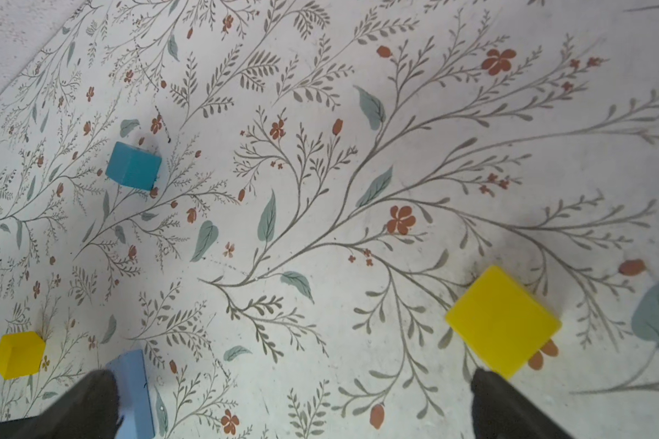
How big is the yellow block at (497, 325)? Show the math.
Real span ≈ 3.0 cm
Edge pixels: (473, 351), (528, 293)
Apparent span = sqrt((528 - 473)^2 + (351 - 293)^2) = 80 px
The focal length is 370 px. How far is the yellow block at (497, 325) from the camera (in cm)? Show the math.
Distance from the camera = focal length * real span / apparent span = 370 * 3.0 / 80 = 13.9 cm
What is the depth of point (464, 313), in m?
0.149
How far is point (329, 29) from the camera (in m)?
0.250
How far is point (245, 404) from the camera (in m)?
0.232
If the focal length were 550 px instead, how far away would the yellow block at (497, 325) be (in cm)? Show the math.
Distance from the camera = focal length * real span / apparent span = 550 * 3.0 / 80 = 20.6 cm
